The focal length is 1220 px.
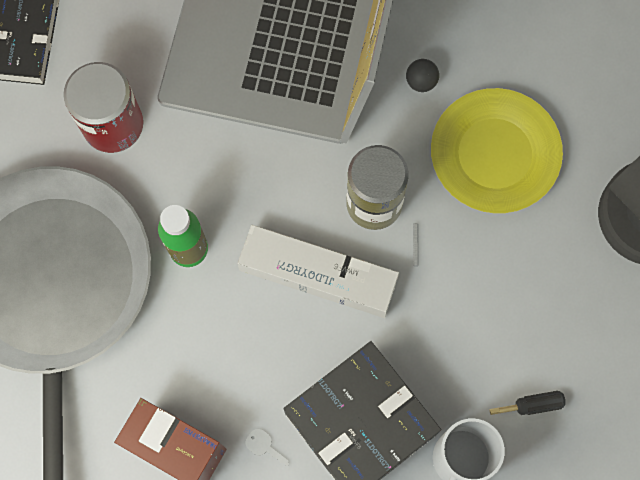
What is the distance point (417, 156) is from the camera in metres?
1.447

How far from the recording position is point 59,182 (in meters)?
1.415

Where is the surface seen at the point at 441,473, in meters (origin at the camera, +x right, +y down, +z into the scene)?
(0.132, 0.253, 1.321)

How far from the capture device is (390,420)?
129.5 cm

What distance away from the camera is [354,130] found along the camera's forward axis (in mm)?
1456

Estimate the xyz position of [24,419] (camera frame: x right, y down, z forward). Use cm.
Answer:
(-33.4, 20.3, 137.5)

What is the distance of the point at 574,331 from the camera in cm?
139.4

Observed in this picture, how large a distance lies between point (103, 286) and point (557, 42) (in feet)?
2.030

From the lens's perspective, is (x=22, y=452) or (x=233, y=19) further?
(x=233, y=19)

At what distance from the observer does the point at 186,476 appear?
4.149 ft

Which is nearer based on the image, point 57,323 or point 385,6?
point 385,6

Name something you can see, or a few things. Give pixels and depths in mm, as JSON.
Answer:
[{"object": "can", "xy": [376, 187], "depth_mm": 1311}, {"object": "screwdriver", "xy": [535, 404], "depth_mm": 1354}]

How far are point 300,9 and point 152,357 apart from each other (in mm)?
456

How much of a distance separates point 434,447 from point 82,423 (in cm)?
39.7

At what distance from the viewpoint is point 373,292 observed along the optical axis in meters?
1.368

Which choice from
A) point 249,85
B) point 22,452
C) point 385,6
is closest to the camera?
point 385,6

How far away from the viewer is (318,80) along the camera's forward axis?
145.8cm

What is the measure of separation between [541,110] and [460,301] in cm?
24.9
